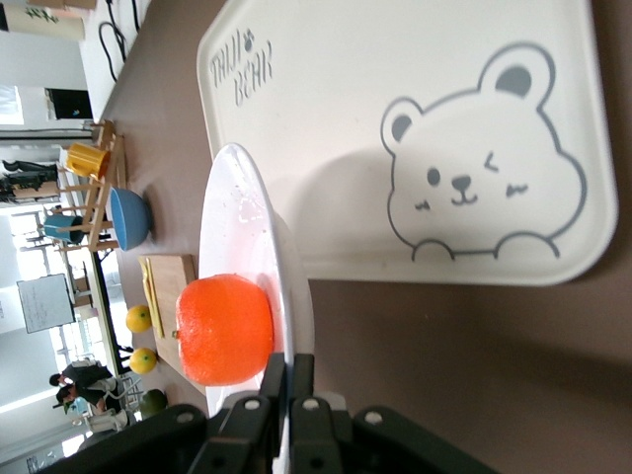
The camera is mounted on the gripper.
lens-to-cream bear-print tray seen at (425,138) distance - 8.8 inches
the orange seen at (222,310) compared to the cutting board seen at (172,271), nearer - The orange
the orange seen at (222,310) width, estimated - 2.1 inches
